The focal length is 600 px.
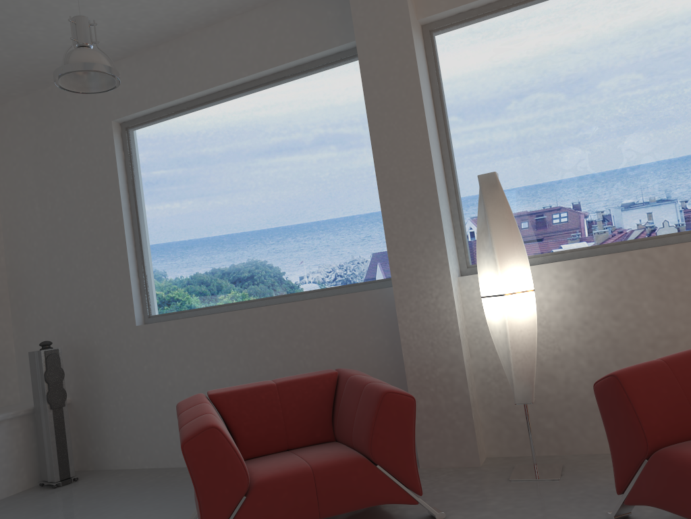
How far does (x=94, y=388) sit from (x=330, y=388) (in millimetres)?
2755

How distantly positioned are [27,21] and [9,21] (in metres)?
0.12

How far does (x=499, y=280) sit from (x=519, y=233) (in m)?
0.32

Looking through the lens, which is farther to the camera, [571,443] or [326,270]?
[326,270]

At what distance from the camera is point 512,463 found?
12.2ft

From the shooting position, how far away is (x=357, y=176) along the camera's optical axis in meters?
4.46

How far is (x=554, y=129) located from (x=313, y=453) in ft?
8.34

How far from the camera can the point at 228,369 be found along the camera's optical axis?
4739 mm

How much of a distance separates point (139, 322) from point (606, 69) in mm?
4083

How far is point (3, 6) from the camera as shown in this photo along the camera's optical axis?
4.14 m

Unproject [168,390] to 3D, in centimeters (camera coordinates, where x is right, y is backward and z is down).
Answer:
(-147, -497, 108)

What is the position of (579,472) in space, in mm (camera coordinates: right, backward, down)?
(1324, -3390, 1206)

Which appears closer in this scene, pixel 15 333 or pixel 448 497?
pixel 448 497

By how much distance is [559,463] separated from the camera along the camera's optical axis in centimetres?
361

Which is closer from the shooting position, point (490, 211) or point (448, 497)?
point (448, 497)

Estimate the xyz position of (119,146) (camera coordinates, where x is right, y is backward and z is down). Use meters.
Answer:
(-1.99, -5.28, -1.00)

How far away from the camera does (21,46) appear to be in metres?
4.72

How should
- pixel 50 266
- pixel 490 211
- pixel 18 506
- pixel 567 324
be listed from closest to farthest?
pixel 490 211
pixel 567 324
pixel 18 506
pixel 50 266

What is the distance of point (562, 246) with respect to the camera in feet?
12.8

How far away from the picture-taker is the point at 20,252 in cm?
566

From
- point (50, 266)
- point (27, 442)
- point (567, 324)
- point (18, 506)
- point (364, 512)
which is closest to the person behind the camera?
point (364, 512)

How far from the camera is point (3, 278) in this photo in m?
5.69

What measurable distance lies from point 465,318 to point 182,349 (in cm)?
235
